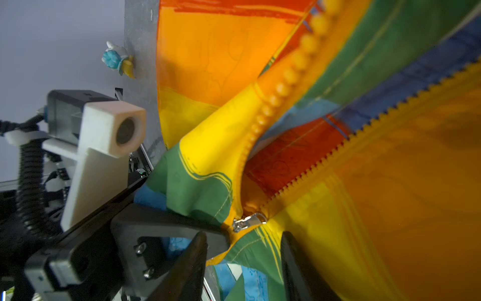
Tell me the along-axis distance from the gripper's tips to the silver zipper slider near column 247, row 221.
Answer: 13 millimeters
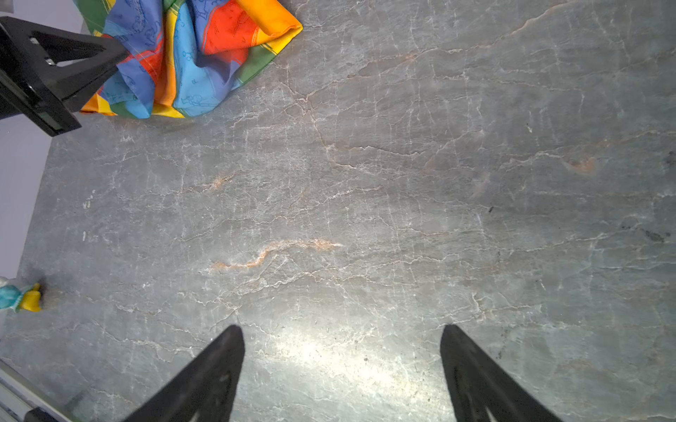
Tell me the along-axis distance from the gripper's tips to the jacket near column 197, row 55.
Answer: 277 millimeters
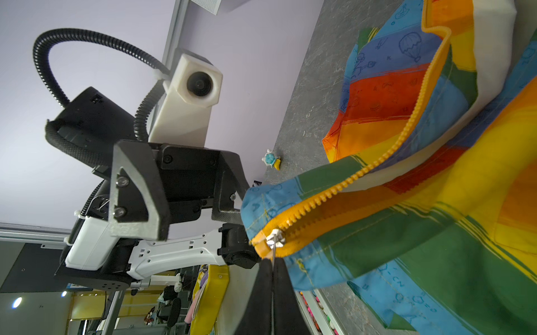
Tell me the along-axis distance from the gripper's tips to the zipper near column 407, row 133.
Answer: 57 millimeters
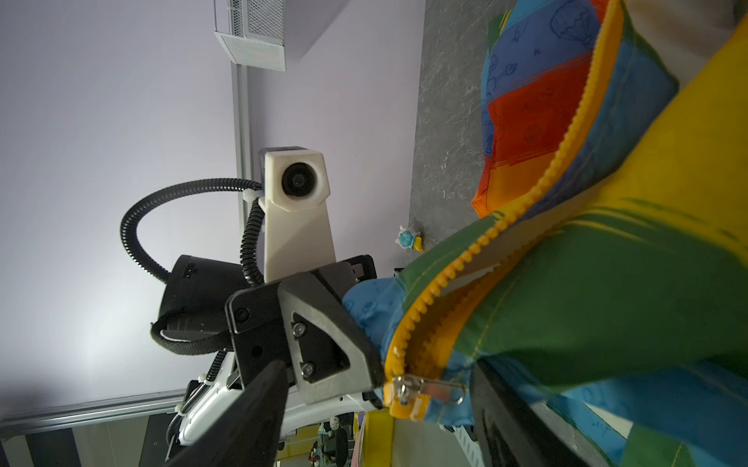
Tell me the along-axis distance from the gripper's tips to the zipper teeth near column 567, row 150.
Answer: 19 millimeters
